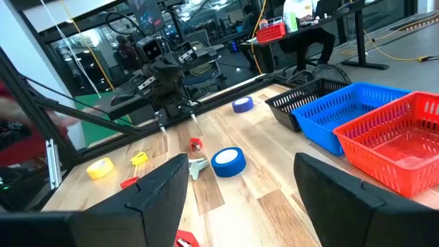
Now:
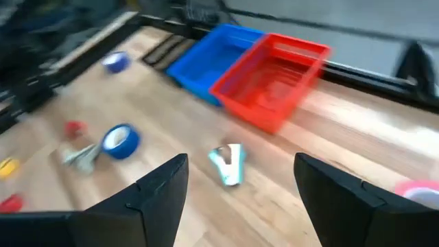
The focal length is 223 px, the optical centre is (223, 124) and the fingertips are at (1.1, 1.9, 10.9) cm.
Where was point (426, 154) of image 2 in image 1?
out of view
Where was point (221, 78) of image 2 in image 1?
[349, 122]
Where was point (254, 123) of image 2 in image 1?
[380, 180]
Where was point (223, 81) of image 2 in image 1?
[351, 126]
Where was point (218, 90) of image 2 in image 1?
[343, 133]
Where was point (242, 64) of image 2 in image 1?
[377, 115]
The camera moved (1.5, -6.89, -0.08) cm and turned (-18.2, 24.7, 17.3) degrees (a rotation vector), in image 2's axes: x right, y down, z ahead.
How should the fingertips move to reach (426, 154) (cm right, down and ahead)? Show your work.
Same point in image 1: out of view, so can't triangulate
Depth by eye: about 24.8 cm
Right of the camera: about 23.0 cm
Down from the camera: about 3.4 cm
From the fingertips = (right, down, depth) - fingertips = (23.0, 3.4, 24.8) - (1.1, 1.9, 10.9) = (21.9, 1.5, 13.9) cm
Between the fingers? no
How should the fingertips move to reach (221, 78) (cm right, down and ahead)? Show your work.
Same point in image 1: (349, 122)
Lens distortion: small
With the camera's turn undone = (349, 122) rotated by (18.2, -24.7, -17.3) degrees = (231, 31)
Parallax in y = 31 - 78 = -47 px
Pixels from centre = 31 - 124 = -93 px
Depth = (focal length * move down - pixels from centre * move ahead) / parallax = (223 * (-6.89) - (-93) * (-0.08)) / (-47) = (-1536.47 - 7.44) / (-47) = -1543.91 / (-47) = 32.8 cm
Right of the camera = (x - centre x) * depth / focal length = (221 - 223) * 32.8 / 223 = -0.3 cm
Down from the camera = (y - centre y) * depth / focal length = (78 - 124) * 32.8 / 223 = -6.8 cm
From the fingertips = (right, down, depth) - fingertips = (-0.3, -6.8, 32.8) - (1.1, 1.9, 10.9) = (-1.4, -8.7, 21.9) cm
Between the fingers? no
